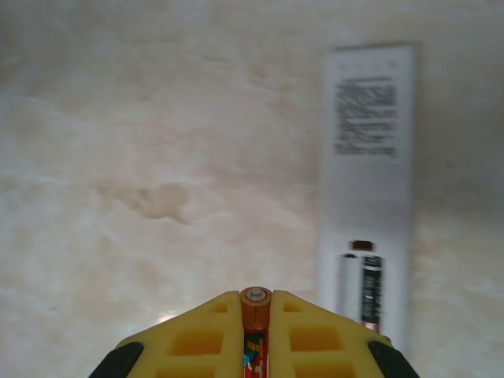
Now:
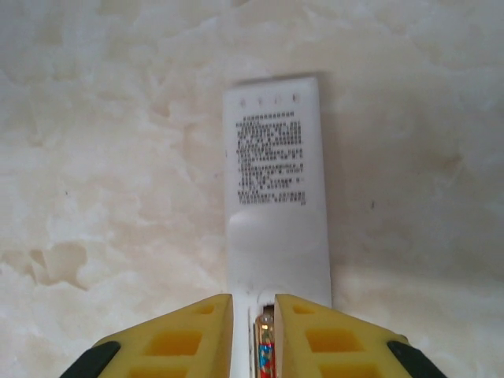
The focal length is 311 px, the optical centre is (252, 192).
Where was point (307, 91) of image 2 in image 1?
[405, 58]
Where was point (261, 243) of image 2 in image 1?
[352, 189]
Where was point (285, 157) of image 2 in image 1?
[380, 116]
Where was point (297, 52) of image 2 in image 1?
[390, 22]
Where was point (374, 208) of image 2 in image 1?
[453, 167]
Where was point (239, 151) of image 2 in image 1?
[337, 110]
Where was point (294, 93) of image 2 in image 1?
[392, 59]
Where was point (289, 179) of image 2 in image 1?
[382, 136]
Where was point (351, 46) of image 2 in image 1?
[444, 17]
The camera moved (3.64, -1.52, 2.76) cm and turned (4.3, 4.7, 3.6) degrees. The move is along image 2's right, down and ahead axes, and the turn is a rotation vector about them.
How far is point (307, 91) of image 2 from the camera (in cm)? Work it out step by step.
In image 1: (405, 58)
Lens distortion: small
Without the rotation = (405, 58) rotated by (-4.3, -4.7, -3.6) degrees = (363, 81)
Shift in x = 363 - 307 = 56 px
Pixels from centre = 363 - 252 = 111 px
Depth = (focal length * move right - pixels from centre * move ahead) / shift = (311 * 3.64 - 111 * 2.76) / 56 = (1132.04 - 306.36) / 56 = 825.68 / 56 = 14.7 cm
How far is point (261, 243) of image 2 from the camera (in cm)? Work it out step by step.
In image 1: (352, 189)
Lens distortion: small
Without the rotation = (352, 189) rotated by (-4.3, -4.7, -3.6) degrees = (325, 207)
Shift in x = 325 - 261 = 64 px
Pixels from centre = 325 - 252 = 73 px
Depth = (focal length * move right - pixels from centre * move ahead) / shift = (311 * 3.64 - 73 * 2.76) / 64 = (1132.04 - 201.48) / 64 = 930.56 / 64 = 14.5 cm
